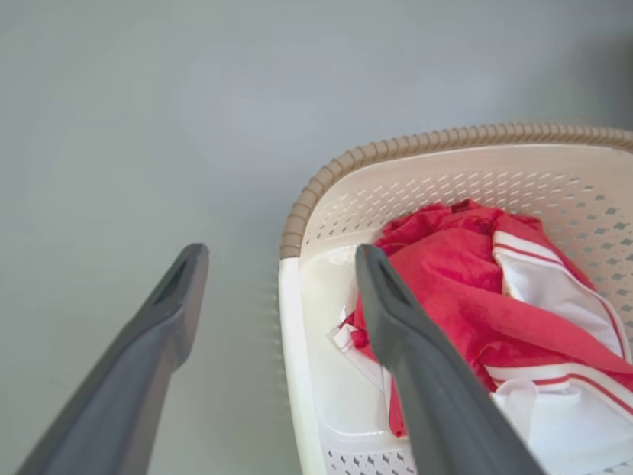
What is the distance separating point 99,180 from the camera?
29.5cm

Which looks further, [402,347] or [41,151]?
[41,151]

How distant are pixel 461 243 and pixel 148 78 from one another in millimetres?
301

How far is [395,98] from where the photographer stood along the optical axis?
395 millimetres

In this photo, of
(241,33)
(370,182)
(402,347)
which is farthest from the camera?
(241,33)

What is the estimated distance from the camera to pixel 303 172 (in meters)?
0.35

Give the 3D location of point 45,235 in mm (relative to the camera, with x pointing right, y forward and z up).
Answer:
(-219, 274, 2)

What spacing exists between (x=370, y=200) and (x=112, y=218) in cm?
20.9

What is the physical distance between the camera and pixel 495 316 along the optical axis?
0.786 ft

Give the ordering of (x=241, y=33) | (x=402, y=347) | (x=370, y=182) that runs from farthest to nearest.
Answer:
(x=241, y=33)
(x=370, y=182)
(x=402, y=347)

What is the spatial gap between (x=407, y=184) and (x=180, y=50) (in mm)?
253

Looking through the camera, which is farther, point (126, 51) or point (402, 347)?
point (126, 51)

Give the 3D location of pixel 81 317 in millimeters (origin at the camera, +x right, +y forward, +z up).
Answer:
(-184, 270, -63)

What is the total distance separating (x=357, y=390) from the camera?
284 millimetres

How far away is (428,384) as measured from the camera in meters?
0.07

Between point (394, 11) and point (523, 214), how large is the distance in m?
0.27

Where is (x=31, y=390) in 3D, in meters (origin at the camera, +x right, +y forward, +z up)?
(-0.212, 0.250, -0.116)

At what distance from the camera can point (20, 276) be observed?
26.3 cm

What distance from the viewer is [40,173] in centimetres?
28.2

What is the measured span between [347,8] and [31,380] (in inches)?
18.20

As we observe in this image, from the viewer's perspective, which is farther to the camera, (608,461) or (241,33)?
(241,33)

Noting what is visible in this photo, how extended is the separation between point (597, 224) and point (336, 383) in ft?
0.72

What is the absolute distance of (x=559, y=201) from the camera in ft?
0.96
